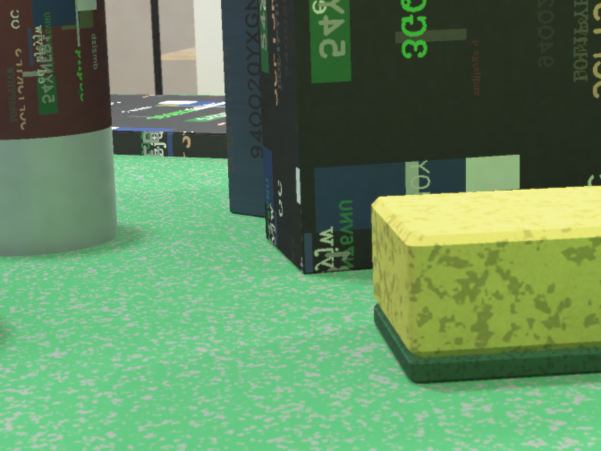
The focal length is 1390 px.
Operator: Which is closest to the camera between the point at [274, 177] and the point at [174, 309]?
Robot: the point at [174, 309]
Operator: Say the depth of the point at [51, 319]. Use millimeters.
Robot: 389 mm
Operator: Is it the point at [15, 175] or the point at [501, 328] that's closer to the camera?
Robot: the point at [501, 328]
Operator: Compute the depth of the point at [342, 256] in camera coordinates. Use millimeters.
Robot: 434 mm
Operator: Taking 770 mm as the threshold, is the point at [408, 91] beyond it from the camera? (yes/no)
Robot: no
